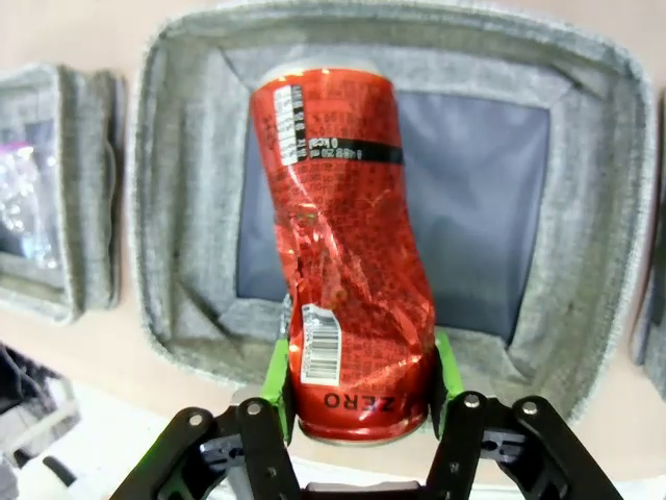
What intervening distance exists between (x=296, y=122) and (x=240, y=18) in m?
0.125

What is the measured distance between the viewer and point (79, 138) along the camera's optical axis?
238 millimetres

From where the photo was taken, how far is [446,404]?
0.102 metres

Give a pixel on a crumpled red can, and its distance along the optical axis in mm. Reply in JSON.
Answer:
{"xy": [350, 260], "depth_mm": 114}

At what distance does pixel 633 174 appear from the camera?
0.149m

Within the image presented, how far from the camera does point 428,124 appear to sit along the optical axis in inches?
9.01

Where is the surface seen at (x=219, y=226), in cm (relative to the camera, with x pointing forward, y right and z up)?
(26.9, -8.1, 2.5)

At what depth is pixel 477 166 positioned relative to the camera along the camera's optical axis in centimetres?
22.7

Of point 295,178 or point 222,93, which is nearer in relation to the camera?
point 295,178

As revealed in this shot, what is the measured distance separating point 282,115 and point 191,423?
0.095m

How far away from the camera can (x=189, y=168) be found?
9.93 inches

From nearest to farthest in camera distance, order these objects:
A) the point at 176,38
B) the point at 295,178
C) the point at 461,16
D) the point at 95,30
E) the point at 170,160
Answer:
the point at 295,178 < the point at 461,16 < the point at 176,38 < the point at 170,160 < the point at 95,30

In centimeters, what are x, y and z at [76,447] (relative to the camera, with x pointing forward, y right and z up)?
(41.7, -36.8, -27.0)

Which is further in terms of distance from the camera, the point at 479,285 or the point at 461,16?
the point at 479,285

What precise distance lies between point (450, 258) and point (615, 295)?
0.111 metres

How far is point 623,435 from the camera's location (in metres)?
0.241

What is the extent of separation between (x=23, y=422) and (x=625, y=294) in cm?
294.1

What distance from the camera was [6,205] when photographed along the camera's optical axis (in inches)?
10.84
